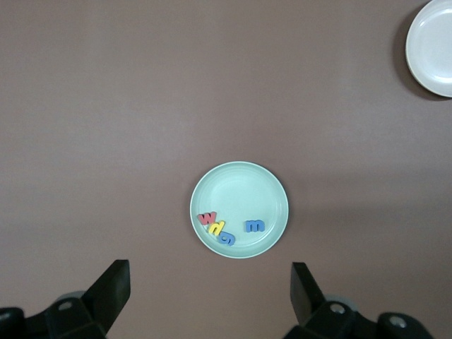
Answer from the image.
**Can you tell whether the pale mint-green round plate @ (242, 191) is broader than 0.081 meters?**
Yep.

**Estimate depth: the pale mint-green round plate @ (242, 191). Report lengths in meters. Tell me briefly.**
Approximately 0.574 meters.

